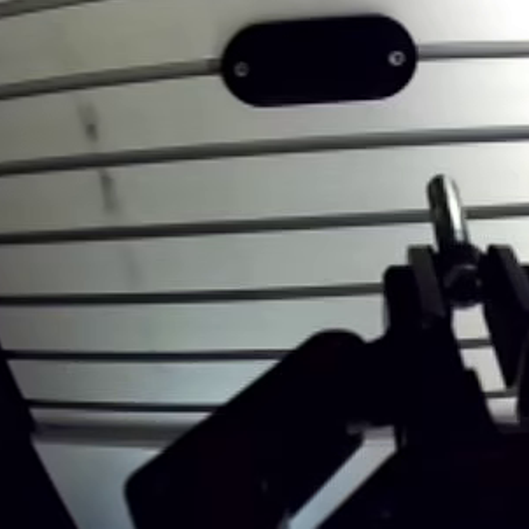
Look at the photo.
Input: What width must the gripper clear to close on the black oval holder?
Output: 4.5cm
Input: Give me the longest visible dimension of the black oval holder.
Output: 10.5cm
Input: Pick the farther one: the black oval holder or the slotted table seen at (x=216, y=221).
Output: The slotted table
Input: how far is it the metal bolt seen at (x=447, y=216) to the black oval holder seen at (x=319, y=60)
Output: 18.0cm
